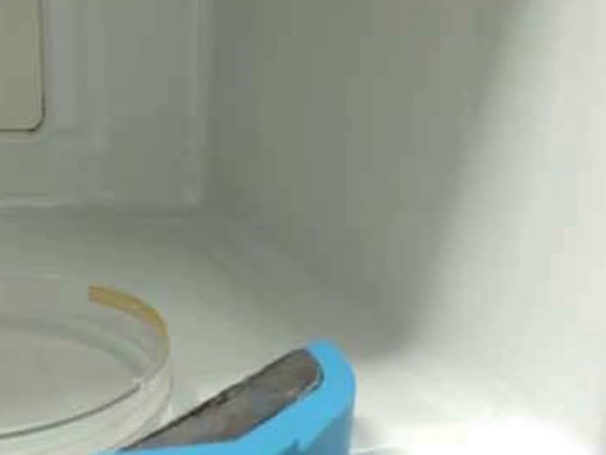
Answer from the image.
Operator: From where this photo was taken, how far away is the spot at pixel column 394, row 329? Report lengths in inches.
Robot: 9.5
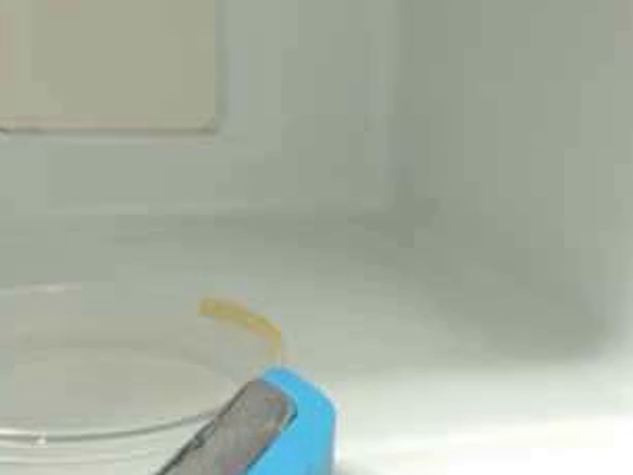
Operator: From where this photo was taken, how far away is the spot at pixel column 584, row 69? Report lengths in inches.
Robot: 11.1
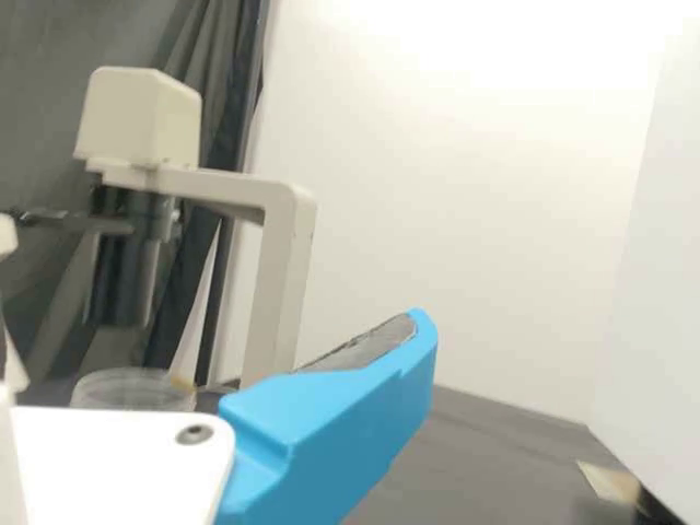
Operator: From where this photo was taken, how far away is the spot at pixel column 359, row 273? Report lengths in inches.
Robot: 44.0
